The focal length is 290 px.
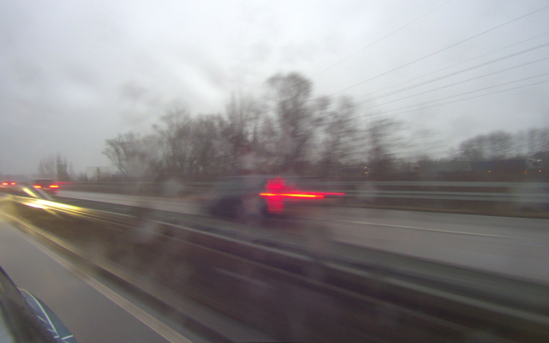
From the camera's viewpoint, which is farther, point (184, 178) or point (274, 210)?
point (184, 178)

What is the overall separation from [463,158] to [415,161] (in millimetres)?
2545

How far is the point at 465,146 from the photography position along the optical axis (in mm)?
14680

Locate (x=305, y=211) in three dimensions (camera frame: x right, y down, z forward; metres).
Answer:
(0.85, 0.95, 6.87)

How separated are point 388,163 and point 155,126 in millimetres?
44127

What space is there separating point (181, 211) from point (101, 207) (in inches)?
187

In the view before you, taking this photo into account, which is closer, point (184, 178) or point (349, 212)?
point (349, 212)

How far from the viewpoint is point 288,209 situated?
7.17 metres

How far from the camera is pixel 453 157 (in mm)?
15219

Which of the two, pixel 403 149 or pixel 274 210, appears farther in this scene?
pixel 403 149

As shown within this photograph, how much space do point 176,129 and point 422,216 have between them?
47953 mm

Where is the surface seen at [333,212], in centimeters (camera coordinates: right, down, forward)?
(143, 93, 646)

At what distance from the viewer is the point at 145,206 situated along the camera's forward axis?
1594 cm

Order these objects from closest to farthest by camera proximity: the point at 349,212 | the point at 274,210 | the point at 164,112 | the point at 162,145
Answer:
the point at 349,212, the point at 274,210, the point at 162,145, the point at 164,112

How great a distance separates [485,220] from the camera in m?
10.7

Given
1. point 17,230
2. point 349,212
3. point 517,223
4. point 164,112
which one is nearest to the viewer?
point 349,212

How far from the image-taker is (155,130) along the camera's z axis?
49704 mm

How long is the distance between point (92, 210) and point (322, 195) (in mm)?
6424

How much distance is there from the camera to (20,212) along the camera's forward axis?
11528 mm

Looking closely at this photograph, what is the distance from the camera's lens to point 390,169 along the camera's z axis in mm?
16340

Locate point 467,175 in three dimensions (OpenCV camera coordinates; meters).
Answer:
(9.90, 0.22, 14.34)

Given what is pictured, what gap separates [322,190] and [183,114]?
48882 millimetres

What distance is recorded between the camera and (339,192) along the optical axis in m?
6.46
